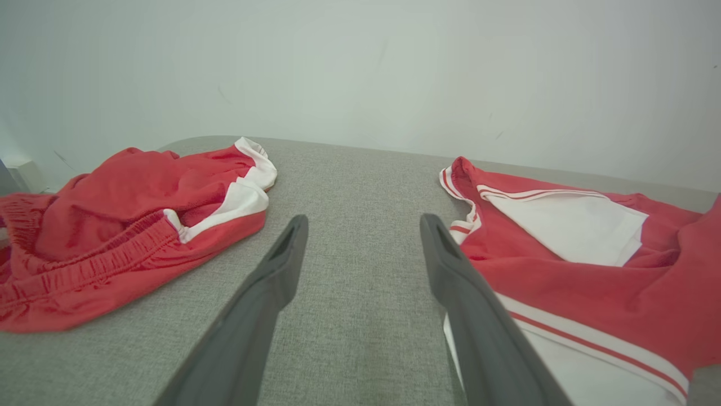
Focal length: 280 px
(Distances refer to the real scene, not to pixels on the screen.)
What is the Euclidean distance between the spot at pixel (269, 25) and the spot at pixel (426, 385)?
Approx. 617 millimetres

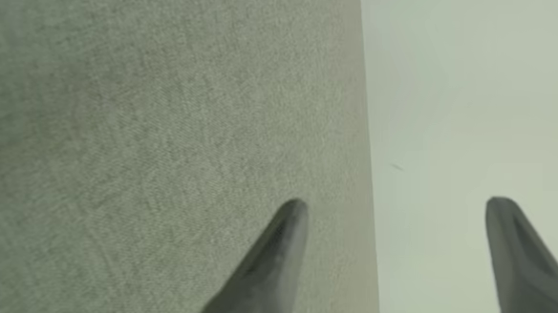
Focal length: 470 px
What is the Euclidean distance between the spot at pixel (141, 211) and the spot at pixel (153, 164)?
Approx. 16 millimetres

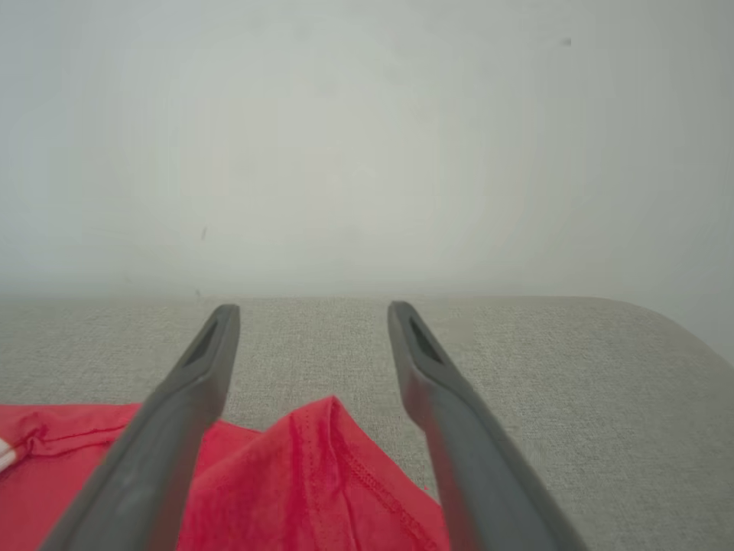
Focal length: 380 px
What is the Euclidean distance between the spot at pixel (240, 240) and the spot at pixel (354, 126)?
Approx. 203 millimetres

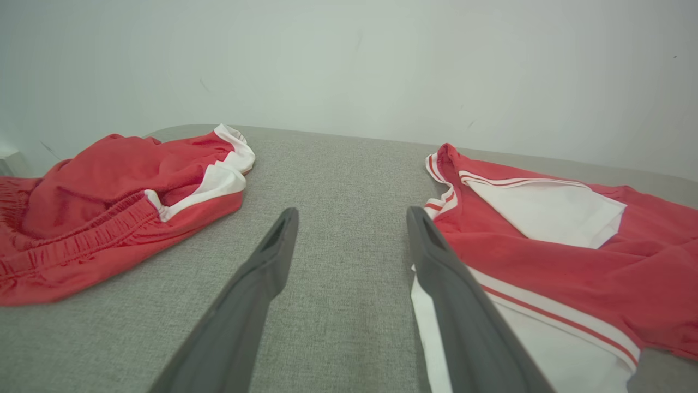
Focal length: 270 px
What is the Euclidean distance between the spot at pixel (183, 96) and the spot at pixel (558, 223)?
Approx. 716 millimetres

